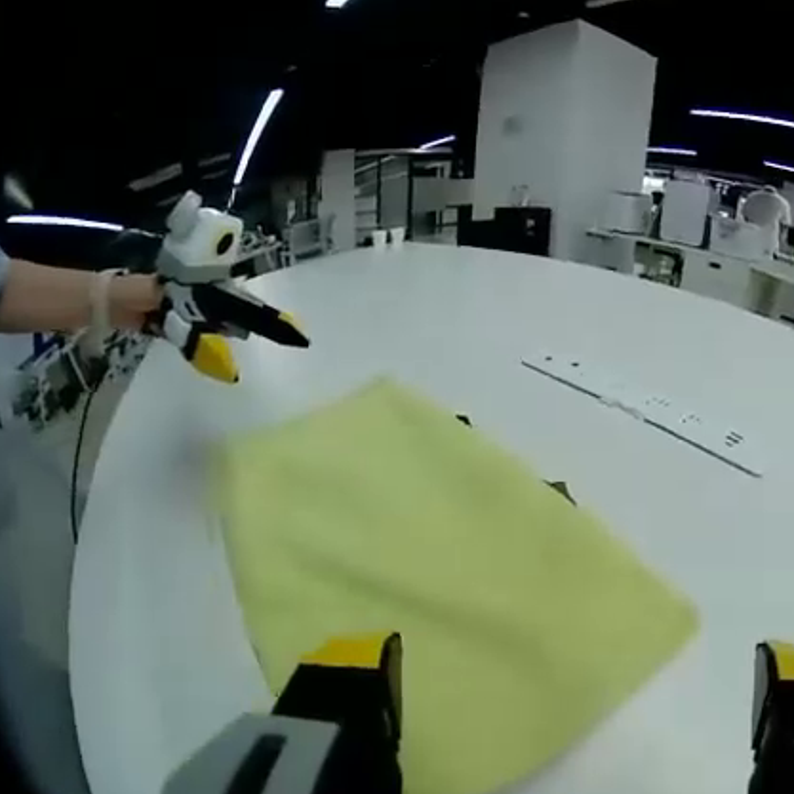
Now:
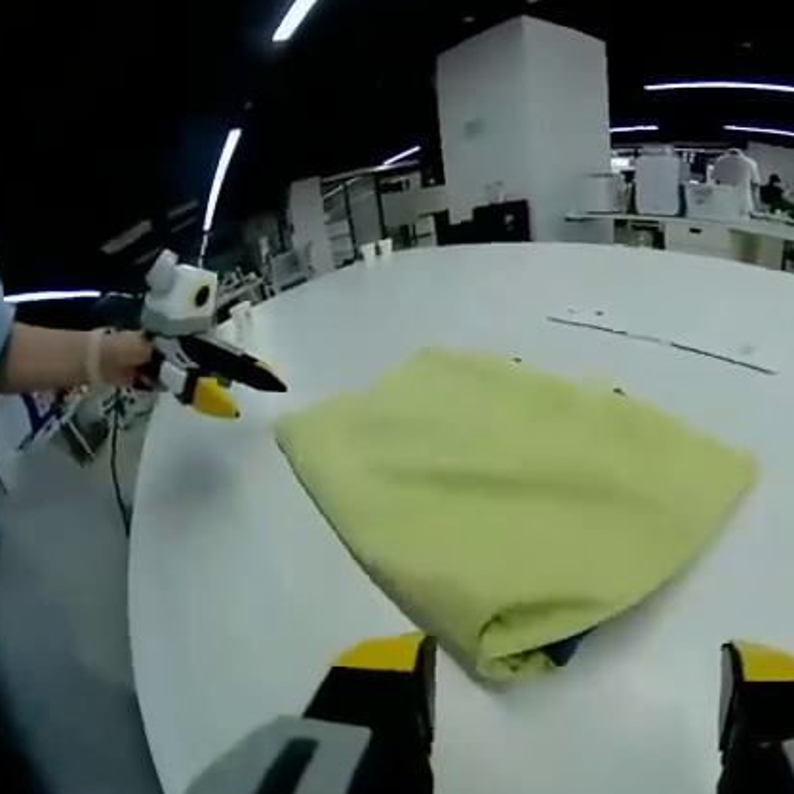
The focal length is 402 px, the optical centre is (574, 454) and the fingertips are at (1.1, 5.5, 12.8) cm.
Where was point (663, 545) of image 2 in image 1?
[565, 711]
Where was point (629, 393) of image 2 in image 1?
[572, 490]
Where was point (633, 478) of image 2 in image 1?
[541, 622]
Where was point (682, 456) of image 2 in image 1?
[610, 595]
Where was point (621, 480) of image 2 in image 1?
[527, 622]
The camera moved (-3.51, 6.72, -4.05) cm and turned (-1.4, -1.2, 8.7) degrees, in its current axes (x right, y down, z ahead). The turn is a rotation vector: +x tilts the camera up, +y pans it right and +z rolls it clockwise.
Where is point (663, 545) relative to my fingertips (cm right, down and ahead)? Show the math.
Same point in image 1: (565, 711)
Lens distortion: too large to triangulate
Depth ≈ 19.3 cm
Right of the camera ≈ 4.5 cm
Down from the camera ≈ 4.5 cm
Offset = (right, down, depth) - fingertips = (4.5, 4.5, 19.3) - (1.1, 5.5, 12.8) = (3.4, -1.0, 6.5) cm
Would the fingertips close on that exact spot? no
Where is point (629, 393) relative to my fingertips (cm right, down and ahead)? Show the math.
Same point in image 1: (572, 490)
Lens distortion: small
Corrected for the turn = (572, 490) rotated by (1.4, 1.2, -8.7) degrees = (585, 479)
Shift in y = 479 - 393 = 86 px
Pixels from centre = 479 - 454 = 25 px
Depth = (focal length * move down - pixels from centre * move ahead) / shift = (402 * 6.72 - 25 * (-4.05)) / 86 = (2701.44 - (-101.25)) / 86 = 2802.69 / 86 = 32.6 cm
Right of the camera ≈ 4.5 cm
Down from the camera ≈ -5.1 cm
Offset = (right, down, depth) - fingertips = (4.5, -5.1, 32.6) - (1.1, 5.5, 12.8) = (3.4, -10.6, 19.8) cm
Would the fingertips close on that exact spot? no
